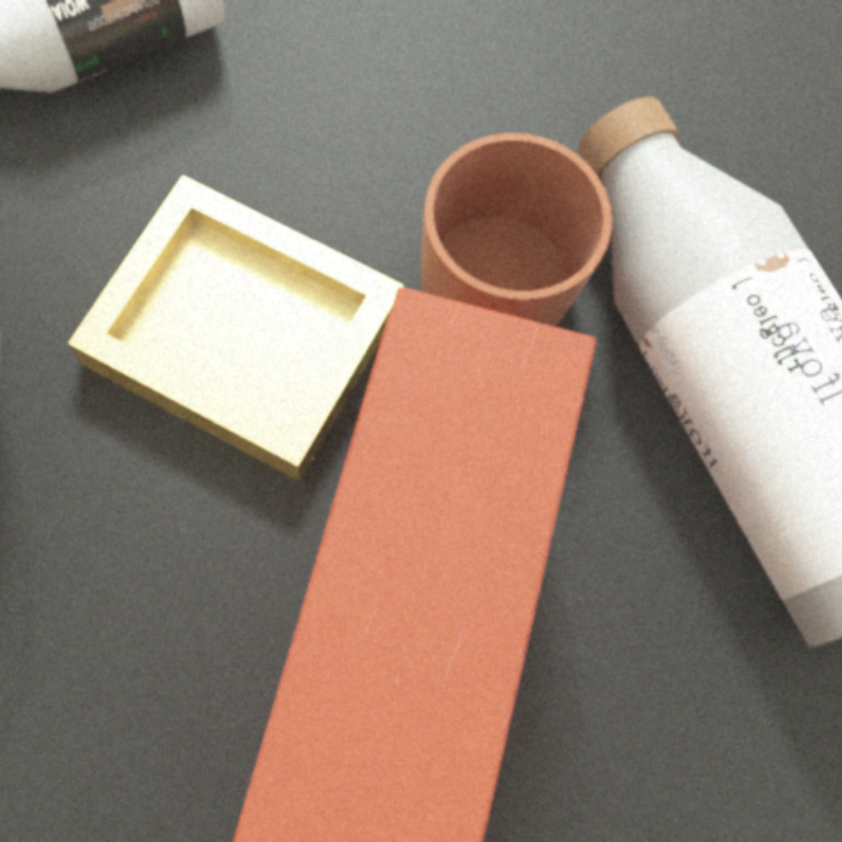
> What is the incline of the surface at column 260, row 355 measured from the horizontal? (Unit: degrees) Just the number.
0
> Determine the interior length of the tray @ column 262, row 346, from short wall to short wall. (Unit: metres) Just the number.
0.067
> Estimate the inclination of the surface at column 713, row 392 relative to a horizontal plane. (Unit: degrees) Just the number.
61
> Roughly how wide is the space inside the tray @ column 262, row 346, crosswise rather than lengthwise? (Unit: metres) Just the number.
0.053
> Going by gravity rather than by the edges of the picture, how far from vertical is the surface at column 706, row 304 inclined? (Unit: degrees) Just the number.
52
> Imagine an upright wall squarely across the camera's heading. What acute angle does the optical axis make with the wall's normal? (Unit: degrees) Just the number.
71
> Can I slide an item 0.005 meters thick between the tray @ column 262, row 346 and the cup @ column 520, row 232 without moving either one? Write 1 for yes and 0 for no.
1
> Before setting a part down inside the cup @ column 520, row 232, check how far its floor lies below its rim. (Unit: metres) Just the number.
0.043
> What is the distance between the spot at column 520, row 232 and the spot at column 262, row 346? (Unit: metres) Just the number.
0.098
